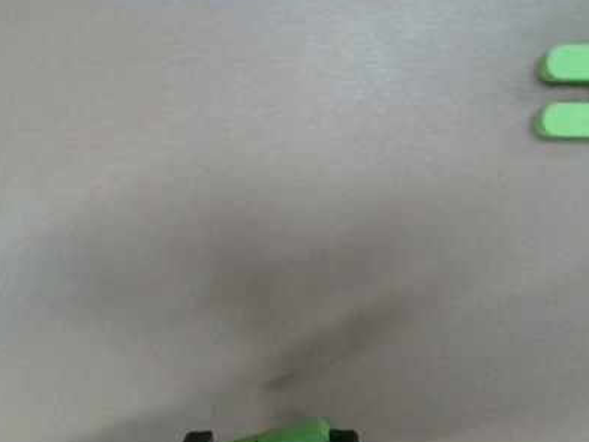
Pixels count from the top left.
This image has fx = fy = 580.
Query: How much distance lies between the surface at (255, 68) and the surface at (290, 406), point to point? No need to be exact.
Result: 10 centimetres
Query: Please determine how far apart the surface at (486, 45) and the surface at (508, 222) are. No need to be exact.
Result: 5 centimetres
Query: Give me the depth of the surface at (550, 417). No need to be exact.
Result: 17 centimetres
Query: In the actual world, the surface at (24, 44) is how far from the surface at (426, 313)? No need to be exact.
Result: 14 centimetres
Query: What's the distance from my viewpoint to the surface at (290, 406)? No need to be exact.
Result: 17 centimetres
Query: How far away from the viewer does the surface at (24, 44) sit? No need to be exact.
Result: 16 centimetres
